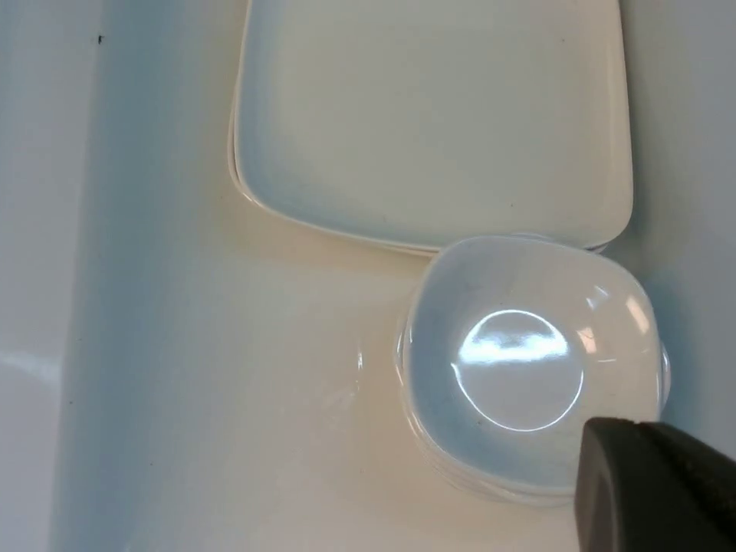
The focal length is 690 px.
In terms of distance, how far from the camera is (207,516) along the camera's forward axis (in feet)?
1.152

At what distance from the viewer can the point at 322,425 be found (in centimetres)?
37.3

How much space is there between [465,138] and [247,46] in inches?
5.68

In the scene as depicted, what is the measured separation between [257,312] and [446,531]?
0.157 m

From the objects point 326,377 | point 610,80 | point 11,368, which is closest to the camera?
point 11,368

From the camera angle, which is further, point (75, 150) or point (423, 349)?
point (75, 150)

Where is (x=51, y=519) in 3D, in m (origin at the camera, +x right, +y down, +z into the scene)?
(-0.156, 0.120, 0.343)

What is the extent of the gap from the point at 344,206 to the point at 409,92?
0.091 m

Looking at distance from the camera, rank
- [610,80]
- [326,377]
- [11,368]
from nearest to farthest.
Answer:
[11,368], [326,377], [610,80]

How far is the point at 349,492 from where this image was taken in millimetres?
362

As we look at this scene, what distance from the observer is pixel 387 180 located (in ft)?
1.343

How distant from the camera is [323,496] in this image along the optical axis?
14.19 inches

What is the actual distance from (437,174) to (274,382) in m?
0.155

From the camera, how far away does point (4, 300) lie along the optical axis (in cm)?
31.7

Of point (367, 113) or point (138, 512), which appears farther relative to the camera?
point (367, 113)

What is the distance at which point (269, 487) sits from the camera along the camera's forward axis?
14.14 inches

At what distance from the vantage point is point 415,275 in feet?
1.341

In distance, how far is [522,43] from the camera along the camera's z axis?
1.479 ft

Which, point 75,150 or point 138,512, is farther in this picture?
point 75,150

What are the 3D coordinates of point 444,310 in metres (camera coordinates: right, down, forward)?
(0.039, 0.018, 0.355)

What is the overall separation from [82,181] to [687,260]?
351 millimetres

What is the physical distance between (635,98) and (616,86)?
1.6 cm

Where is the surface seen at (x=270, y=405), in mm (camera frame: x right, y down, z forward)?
(-53, 70, 374)
